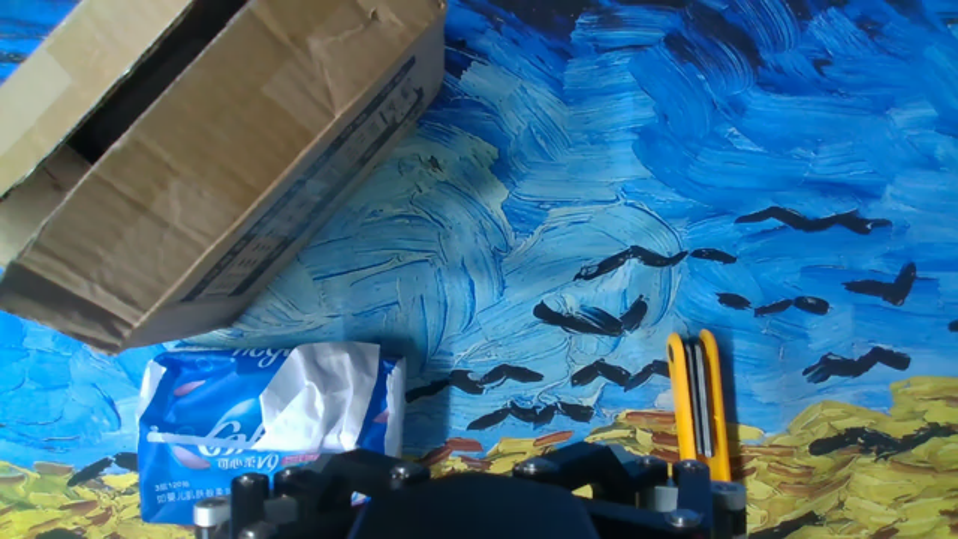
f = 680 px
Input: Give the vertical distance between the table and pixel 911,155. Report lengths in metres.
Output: 0.00
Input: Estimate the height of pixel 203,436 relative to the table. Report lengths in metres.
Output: 0.04
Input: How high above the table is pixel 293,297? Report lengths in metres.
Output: 0.00
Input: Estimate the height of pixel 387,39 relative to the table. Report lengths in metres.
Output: 0.14
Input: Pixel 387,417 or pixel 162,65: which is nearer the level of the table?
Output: pixel 387,417
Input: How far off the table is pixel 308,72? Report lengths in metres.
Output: 0.15
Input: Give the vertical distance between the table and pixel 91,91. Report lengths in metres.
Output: 0.16
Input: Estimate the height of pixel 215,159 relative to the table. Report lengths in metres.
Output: 0.15
